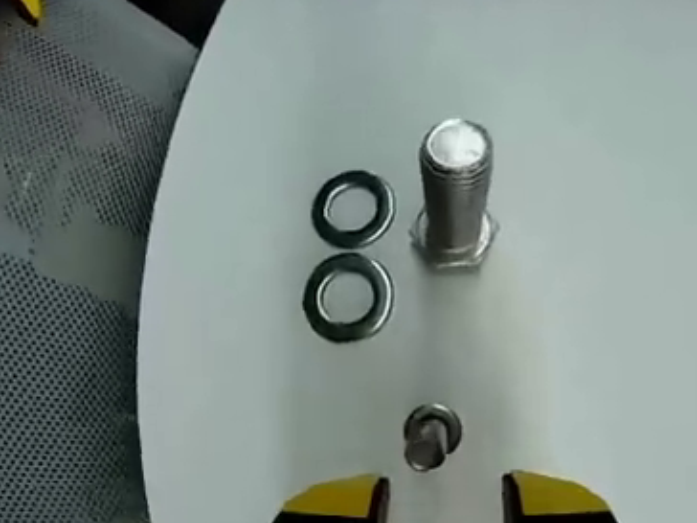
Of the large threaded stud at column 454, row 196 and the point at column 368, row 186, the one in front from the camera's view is the large threaded stud at column 454, row 196.
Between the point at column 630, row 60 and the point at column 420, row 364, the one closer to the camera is the point at column 420, row 364.
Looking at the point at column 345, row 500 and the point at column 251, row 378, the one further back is the point at column 251, row 378.
